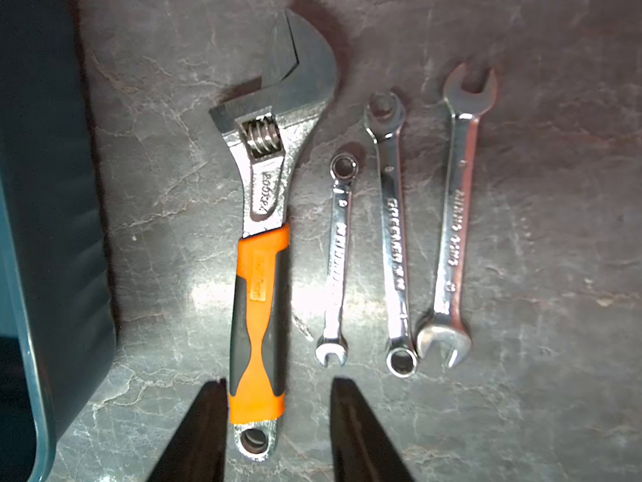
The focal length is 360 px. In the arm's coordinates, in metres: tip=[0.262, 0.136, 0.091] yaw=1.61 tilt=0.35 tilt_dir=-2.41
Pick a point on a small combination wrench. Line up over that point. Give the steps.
Small combination wrench: at (331, 344)
Going straight down, the gripper lands at: (315, 276)
Error right in the image ≈ 0.010 m
Error up in the image ≈ -0.032 m
Image right, in the arm's axes = (cos(yaw), sin(yaw)) = (cos(1.61), sin(1.61)) = (-0.039, 0.999)
Image up, in the arm's axes = (-sin(yaw), cos(yaw)) = (-0.999, -0.039)
Move = error right × image right + error up × image up = 0.010 × (-0.039, 0.999) + (-0.032) × (-0.999, -0.039) = (0.032, 0.011) m
Target = tip + move = (0.262, 0.136) + (0.032, 0.011) = (0.294, 0.147) m
Distance to move = √(0.032² + 0.011²) = 0.034 m
Lined up already (within 0.02 m)? 0.034 ≥ 0.02, so no
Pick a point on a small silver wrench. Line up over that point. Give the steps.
Small silver wrench: at (443, 329)
Going straight down, the gripper lands at: (315, 276)
Error right in the image ≈ 0.058 m
Error up in the image ≈ -0.017 m
Image right, in the arm's axes = (cos(yaw), sin(yaw)) = (cos(1.61), sin(1.61)) = (-0.039, 0.999)
Image up, in the arm's axes = (-sin(yaw), cos(yaw)) = (-0.999, -0.039)
Move = error right × image right + error up × image up = 0.058 × (-0.039, 0.999) + (-0.017) × (-0.999, -0.039) = (0.015, 0.059) m
Target = tip + move = (0.262, 0.136) + (0.015, 0.059) = (0.277, 0.195) m
Distance to move = √(0.015² + 0.059²) = 0.061 m
Lined up already (within 0.02 m)? 0.061 ≥ 0.02, so no
